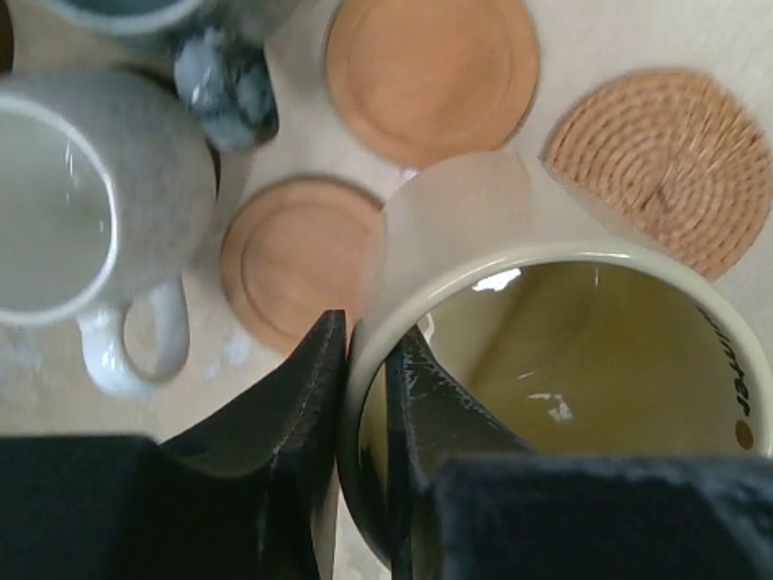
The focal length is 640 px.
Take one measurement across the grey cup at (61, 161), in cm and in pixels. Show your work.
True span ≈ 9.0 cm
Edges: (32, 325), (77, 72)
Span in the image = sqrt((77 - 32)^2 + (325 - 72)^2) = 257 px
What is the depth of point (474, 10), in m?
0.262
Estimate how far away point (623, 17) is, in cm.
26.3
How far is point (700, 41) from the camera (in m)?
0.262
